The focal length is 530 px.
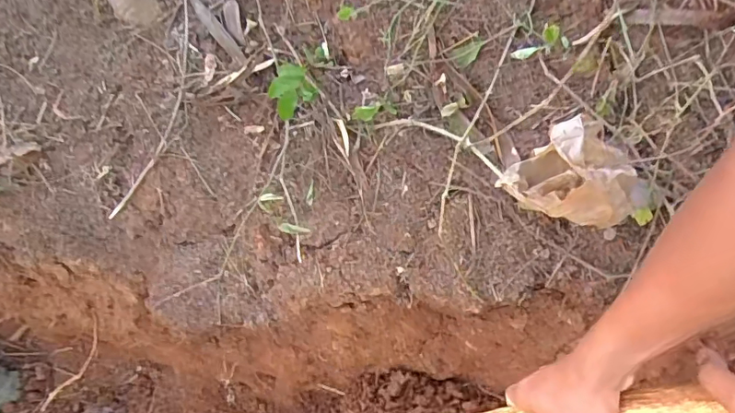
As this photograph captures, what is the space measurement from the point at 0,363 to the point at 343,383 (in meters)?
0.663

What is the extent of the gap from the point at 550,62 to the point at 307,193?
0.377 meters

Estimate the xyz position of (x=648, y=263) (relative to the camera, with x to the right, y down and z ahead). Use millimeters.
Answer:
(196, 39, 367)

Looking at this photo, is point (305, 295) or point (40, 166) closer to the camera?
point (305, 295)

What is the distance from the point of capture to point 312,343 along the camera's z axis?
2.602ft

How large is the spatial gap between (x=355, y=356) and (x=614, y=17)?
0.599 m

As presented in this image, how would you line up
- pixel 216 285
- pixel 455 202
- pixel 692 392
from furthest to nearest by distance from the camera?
pixel 216 285
pixel 455 202
pixel 692 392

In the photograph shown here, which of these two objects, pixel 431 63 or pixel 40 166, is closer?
pixel 431 63

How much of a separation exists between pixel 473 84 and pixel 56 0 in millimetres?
746

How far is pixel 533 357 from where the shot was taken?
0.753m

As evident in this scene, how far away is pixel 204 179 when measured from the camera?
78.0 centimetres

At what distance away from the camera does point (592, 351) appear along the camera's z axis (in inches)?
16.46

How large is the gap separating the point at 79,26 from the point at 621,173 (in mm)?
875

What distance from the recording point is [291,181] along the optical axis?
749 mm

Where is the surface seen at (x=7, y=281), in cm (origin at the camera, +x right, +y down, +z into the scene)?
(-59.0, 12.3, 86.4)

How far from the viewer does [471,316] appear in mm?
723

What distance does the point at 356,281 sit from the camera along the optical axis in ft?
2.333

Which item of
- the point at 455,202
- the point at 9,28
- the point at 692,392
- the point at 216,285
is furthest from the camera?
the point at 9,28

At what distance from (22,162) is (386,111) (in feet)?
1.868

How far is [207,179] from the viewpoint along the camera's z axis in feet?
2.558

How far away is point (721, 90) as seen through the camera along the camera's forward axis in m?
0.707

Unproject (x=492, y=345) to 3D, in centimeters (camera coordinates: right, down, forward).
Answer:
(17.8, 19.8, 75.2)

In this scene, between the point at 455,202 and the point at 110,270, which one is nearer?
the point at 455,202
